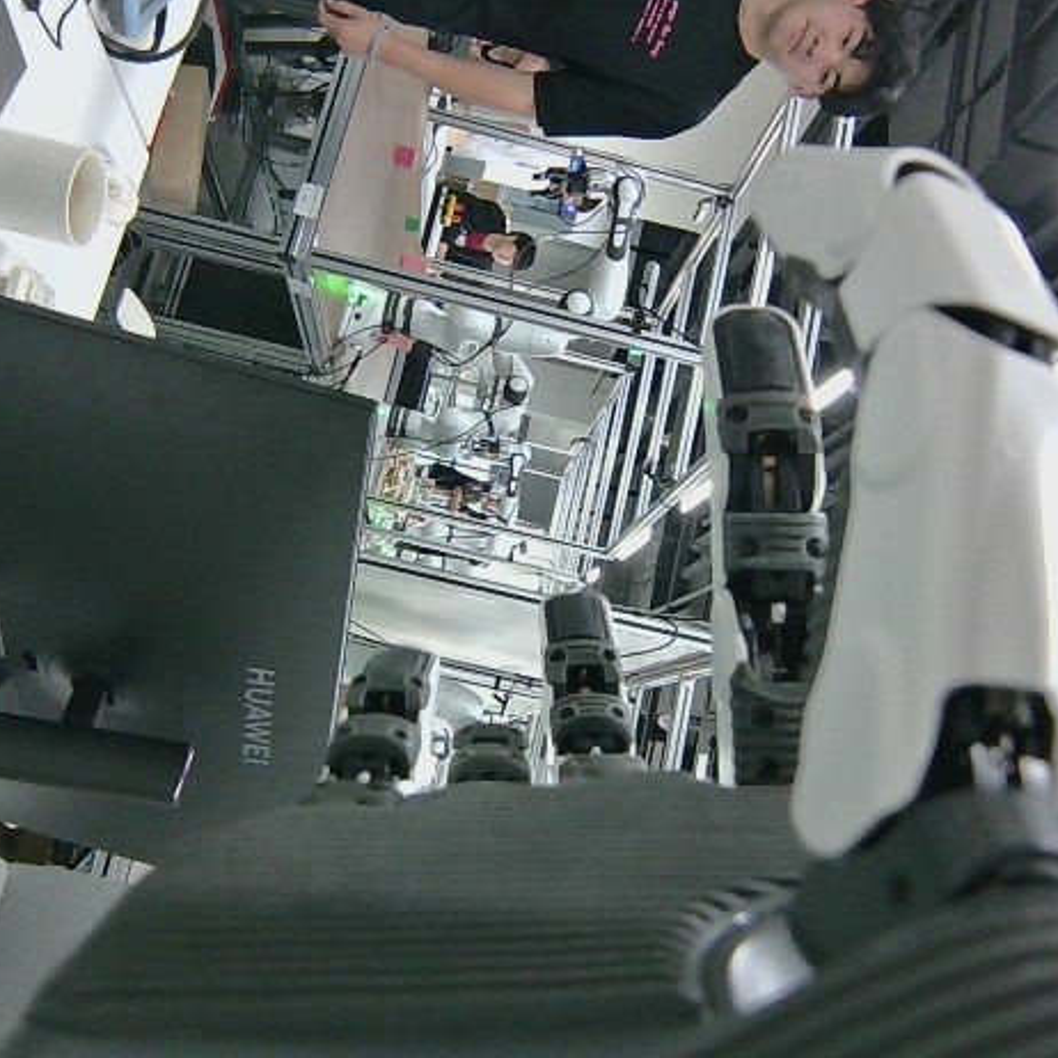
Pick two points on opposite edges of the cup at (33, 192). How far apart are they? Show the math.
Real size ≈ 8.0 cm
Opposite edges: (24, 231), (48, 138)
Size in the image = √((48 - 24)² + (231 - 138)²) = 96 px
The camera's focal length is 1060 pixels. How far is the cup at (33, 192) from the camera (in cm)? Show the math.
Distance from the camera = focal length × real size / size in the image = 1060 × 8.0 / 96 = 88.3 cm
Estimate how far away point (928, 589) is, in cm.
10.7
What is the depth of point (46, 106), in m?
0.993
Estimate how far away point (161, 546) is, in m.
0.628
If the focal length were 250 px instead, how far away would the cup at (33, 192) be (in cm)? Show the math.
Distance from the camera = focal length × real size / size in the image = 250 × 8.0 / 96 = 20.8 cm
